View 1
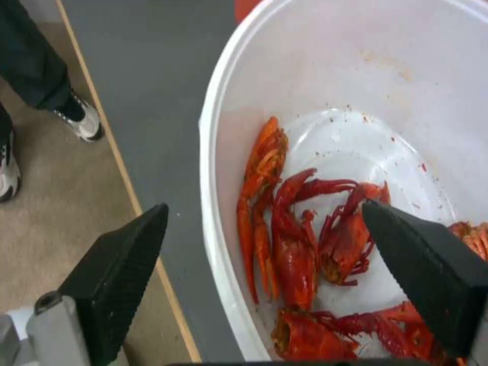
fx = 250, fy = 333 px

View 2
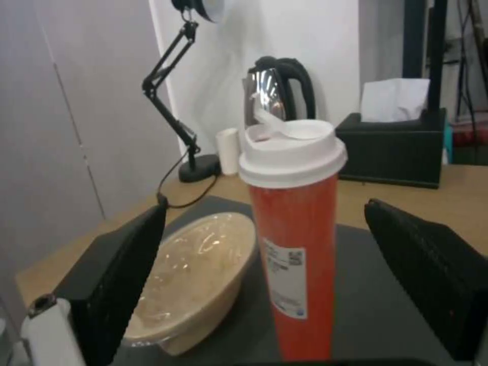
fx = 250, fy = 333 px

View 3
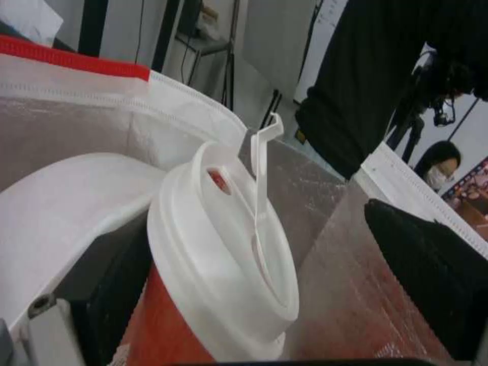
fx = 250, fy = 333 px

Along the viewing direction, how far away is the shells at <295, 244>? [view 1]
The shells at <295, 244> appear at a camera distance of 171 mm.

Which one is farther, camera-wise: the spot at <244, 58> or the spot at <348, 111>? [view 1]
From the camera's viewpoint, the farther of the spot at <244, 58> and the spot at <348, 111> is the spot at <348, 111>.

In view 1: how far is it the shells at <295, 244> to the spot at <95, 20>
The distance from the shells at <295, 244> to the spot at <95, 20> is 267 mm.

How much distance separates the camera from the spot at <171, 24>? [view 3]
The spot at <171, 24> sits 1190 mm from the camera.

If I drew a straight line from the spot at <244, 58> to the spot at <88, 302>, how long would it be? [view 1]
A straight line from the spot at <244, 58> to the spot at <88, 302> would be 117 mm long.

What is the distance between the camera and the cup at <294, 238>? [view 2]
The cup at <294, 238> sits 193 mm from the camera.

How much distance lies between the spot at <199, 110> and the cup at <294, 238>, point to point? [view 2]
Measured in 3D, the distance from the spot at <199, 110> to the cup at <294, 238> is 927 mm.

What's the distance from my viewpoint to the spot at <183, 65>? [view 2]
The spot at <183, 65> sits 1026 mm from the camera.

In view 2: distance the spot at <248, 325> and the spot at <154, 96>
The spot at <248, 325> and the spot at <154, 96> sit about 687 mm from each other.

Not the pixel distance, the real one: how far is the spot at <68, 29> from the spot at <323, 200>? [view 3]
Taking depth into account, the spot at <68, 29> and the spot at <323, 200> are 874 mm apart.

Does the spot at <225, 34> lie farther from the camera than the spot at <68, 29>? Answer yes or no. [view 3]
Yes.

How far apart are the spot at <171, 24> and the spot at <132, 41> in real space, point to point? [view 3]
The distance from the spot at <171, 24> to the spot at <132, 41> is 214 mm.

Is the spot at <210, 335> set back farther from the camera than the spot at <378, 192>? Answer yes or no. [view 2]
No.

